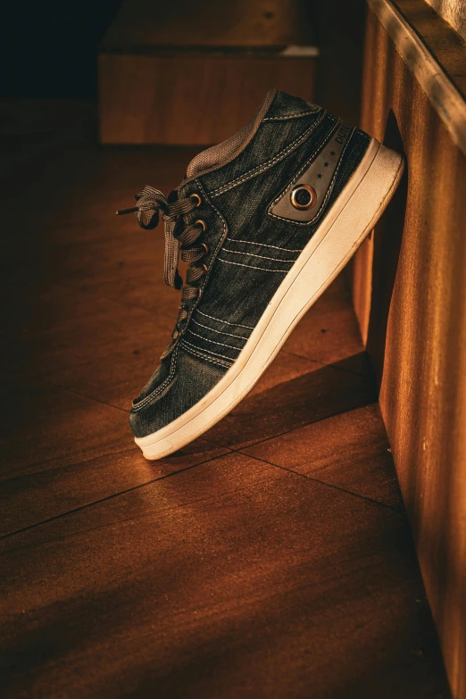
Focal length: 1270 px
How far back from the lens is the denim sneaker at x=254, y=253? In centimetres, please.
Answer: Approximately 93.8 cm.
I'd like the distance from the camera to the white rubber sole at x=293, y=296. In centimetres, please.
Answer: Approximately 93.7 cm.
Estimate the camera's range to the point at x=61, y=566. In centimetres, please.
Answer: Approximately 85.1 cm.
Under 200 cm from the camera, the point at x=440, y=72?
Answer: Yes.
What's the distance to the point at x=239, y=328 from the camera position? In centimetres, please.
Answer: Approximately 94.0 cm.
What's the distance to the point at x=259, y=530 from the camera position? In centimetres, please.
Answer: Approximately 87.2 cm.
